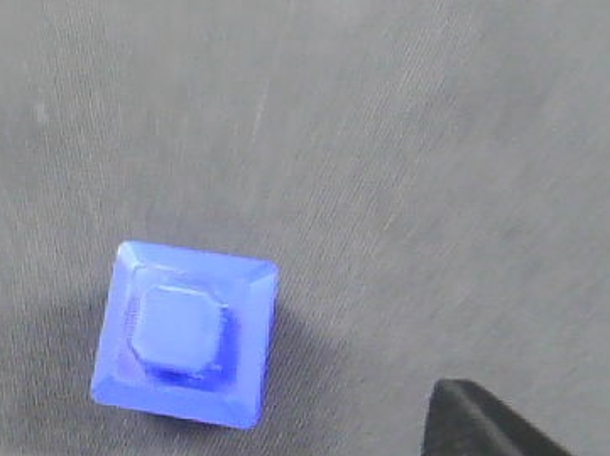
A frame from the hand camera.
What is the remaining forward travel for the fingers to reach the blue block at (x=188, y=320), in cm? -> I'd say 9 cm.
